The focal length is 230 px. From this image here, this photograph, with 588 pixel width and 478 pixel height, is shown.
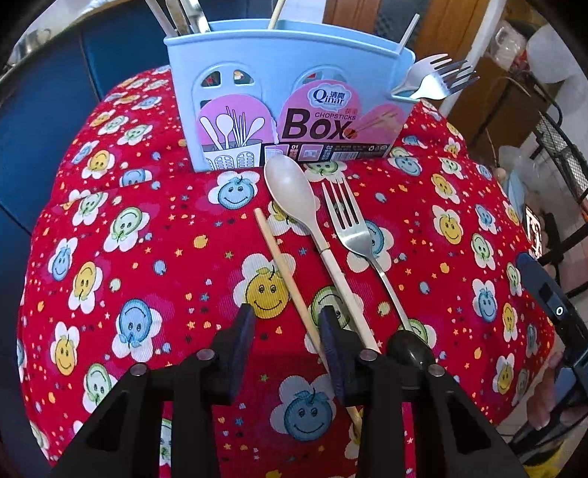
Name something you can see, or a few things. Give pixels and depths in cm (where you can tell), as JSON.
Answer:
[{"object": "pale spoon", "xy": [294, 194], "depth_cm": 15.1}, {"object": "single wooden stick", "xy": [277, 11]}, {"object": "pale blue plastic holder", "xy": [283, 62], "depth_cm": 10.3}, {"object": "counter", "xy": [145, 257], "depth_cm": 12.6}, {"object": "steel fork", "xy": [351, 228], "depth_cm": 15.1}, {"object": "wooden chopstick", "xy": [283, 272], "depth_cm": 13.1}]

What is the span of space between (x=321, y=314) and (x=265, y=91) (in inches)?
5.19

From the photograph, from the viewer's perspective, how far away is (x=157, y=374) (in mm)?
62

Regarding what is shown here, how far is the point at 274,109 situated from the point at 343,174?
76mm

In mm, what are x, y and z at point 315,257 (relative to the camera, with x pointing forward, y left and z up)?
(140, -13, -11)

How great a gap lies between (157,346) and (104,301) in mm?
50

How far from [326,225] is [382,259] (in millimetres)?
43

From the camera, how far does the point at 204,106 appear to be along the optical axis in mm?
118

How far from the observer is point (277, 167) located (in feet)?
0.514

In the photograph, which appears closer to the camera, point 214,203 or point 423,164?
point 214,203

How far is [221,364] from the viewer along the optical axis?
72mm

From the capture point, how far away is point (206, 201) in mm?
151

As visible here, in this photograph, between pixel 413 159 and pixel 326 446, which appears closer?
pixel 326 446

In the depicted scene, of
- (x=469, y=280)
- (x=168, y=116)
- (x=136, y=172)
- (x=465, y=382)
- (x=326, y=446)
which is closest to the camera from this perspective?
(x=326, y=446)

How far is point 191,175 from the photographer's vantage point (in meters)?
0.164

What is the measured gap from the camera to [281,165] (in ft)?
0.517

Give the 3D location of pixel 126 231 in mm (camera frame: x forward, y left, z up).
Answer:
(133, 119, 7)

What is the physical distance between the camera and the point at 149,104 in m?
0.215
